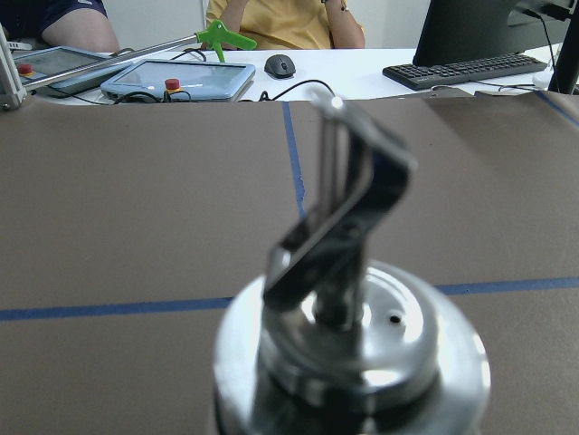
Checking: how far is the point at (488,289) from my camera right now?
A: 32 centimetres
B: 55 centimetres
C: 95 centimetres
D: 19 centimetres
A
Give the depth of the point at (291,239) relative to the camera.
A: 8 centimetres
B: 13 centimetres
B
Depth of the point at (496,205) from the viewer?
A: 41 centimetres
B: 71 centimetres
A
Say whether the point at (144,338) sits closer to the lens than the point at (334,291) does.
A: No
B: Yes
A
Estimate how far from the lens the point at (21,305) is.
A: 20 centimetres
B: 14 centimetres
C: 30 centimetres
C
